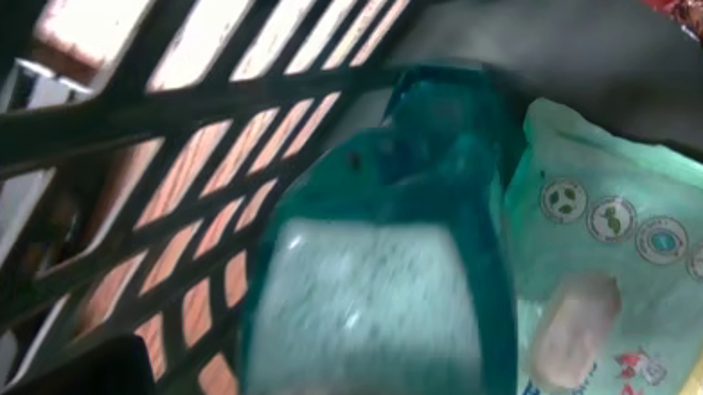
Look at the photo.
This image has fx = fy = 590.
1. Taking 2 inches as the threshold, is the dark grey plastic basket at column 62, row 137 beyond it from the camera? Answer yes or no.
yes
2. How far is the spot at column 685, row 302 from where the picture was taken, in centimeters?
16.3
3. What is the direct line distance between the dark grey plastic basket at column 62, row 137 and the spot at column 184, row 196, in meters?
0.054
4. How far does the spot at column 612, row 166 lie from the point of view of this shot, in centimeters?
16.5
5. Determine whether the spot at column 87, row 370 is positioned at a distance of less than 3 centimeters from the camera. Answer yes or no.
no
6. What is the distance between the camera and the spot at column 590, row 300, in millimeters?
171
